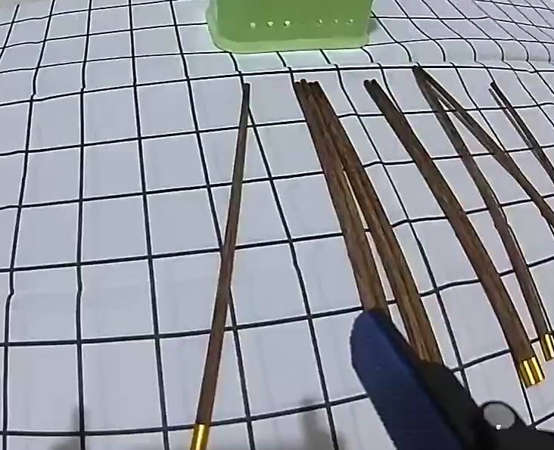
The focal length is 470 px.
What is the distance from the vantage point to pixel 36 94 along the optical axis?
0.308 meters

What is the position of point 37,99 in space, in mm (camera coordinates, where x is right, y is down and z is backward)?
(-176, -94, -306)

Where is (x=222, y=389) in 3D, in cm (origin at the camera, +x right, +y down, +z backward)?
(-2.4, 8.0, -21.7)

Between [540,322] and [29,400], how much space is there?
29.5 centimetres

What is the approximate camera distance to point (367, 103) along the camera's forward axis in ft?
1.133

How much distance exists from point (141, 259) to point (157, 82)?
151 millimetres

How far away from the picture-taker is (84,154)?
28.4 centimetres

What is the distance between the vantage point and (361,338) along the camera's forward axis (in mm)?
120

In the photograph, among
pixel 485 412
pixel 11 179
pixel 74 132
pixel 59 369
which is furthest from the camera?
pixel 74 132

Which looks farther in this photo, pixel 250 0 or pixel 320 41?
pixel 320 41

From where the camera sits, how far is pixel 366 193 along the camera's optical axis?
0.959ft

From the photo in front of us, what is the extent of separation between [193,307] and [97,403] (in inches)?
2.77

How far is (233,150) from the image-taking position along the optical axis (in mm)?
303

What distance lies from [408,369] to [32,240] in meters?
0.226

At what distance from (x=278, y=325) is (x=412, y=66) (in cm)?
25.9

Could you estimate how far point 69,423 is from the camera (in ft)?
0.635

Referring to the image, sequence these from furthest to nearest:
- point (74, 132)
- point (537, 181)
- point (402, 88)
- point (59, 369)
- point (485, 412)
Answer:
point (402, 88) → point (537, 181) → point (74, 132) → point (59, 369) → point (485, 412)

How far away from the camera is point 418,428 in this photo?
87mm

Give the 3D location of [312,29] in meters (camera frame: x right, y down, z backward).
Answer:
(0.036, -0.160, -0.365)

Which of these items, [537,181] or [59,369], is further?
[537,181]

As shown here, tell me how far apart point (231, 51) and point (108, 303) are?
0.764 feet

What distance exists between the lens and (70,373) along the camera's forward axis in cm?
20.7

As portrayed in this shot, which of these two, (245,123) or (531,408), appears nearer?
(531,408)
